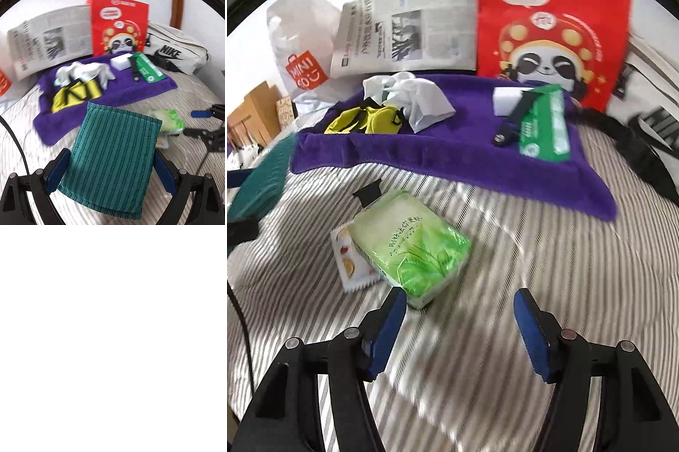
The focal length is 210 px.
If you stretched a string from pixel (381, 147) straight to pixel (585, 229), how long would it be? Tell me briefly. ~0.208 metres
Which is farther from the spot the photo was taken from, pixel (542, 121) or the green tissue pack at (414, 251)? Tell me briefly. Pixel (542, 121).
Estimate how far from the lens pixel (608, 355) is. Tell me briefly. 0.057 metres or so.
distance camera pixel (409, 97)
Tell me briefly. Maybe 0.213 metres.
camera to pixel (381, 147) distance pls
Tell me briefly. 0.198 metres.
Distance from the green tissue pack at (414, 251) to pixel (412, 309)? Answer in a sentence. I get 0.042 metres.
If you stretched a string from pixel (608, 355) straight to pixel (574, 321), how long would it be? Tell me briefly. About 0.069 metres apart.
